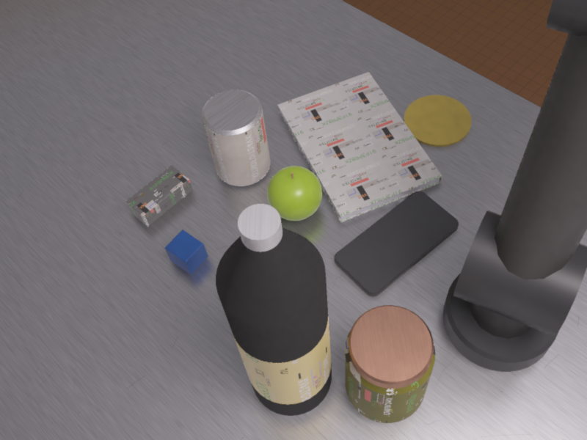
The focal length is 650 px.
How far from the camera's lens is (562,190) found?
0.505 meters

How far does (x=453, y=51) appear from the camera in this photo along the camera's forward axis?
7.033 ft

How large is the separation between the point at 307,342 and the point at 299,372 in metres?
0.056

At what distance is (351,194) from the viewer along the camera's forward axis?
32.24 inches

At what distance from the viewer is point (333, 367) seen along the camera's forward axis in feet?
2.332

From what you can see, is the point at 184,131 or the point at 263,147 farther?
the point at 184,131

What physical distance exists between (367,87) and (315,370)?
1.516ft

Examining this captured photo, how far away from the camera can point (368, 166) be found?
841 millimetres

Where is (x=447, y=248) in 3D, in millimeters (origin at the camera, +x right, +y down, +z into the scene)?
(187, 34, 782)

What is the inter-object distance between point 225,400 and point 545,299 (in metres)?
0.345

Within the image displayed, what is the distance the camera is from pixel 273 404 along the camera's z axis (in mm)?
663

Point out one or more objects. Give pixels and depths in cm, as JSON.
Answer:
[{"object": "box", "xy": [159, 195], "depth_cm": 82.4}, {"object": "block", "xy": [186, 251], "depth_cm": 76.6}, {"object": "coaster", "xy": [438, 120], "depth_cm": 88.8}, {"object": "bottle", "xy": [277, 312], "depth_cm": 48.5}]

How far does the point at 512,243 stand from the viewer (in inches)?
22.45

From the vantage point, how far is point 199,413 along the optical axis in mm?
693

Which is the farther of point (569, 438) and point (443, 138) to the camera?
point (443, 138)

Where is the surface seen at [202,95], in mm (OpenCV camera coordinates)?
(-134, -183, 950)

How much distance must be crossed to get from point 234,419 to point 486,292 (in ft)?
0.965

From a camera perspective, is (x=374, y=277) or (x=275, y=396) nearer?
(x=275, y=396)
